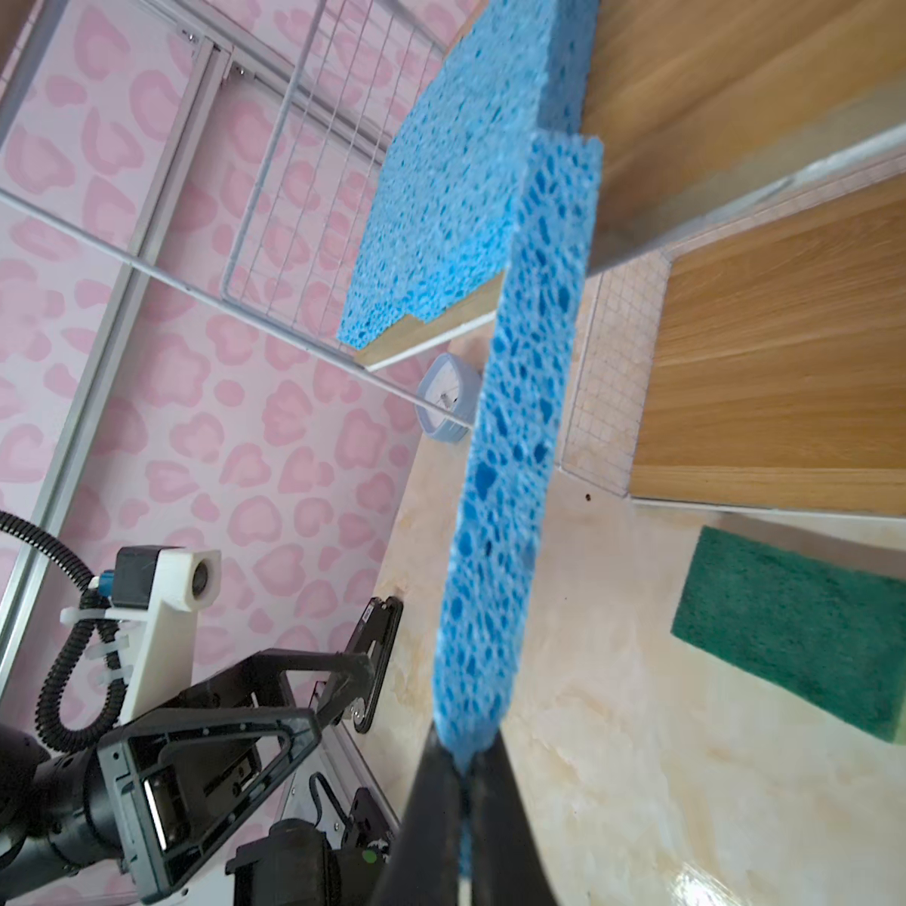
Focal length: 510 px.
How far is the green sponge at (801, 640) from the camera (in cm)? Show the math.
Physical size ≈ 6.5 cm
Edges: (788, 689), (822, 562)
Apparent size = √((822 − 788)² + (689 − 562)²) = 131 px
Distance = focal length × physical size ÷ apparent size = 510 × 6.5 ÷ 131 = 25.3 cm
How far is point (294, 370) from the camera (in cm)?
72.4
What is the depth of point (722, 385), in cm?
35.4
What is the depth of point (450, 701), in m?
0.08
